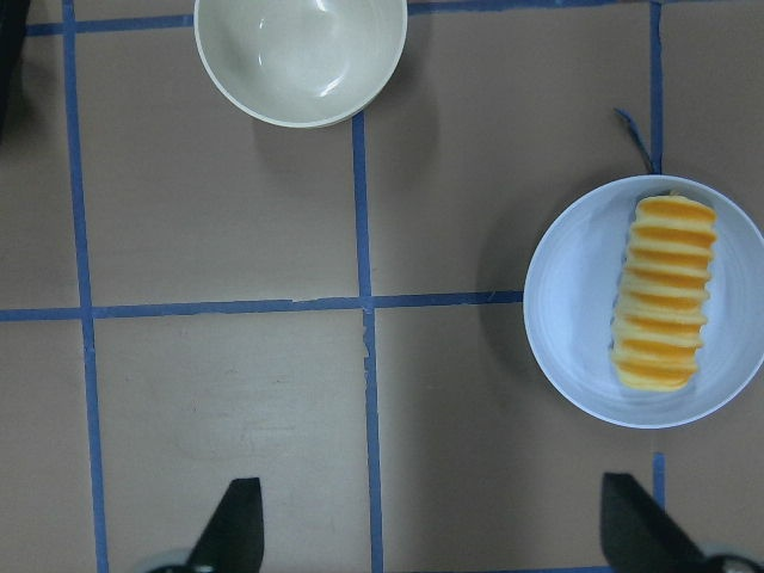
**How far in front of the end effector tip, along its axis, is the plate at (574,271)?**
30.4 centimetres

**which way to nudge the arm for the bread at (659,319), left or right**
Right

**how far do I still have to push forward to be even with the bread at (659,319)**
25.7 centimetres

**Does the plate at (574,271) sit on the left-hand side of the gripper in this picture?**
No

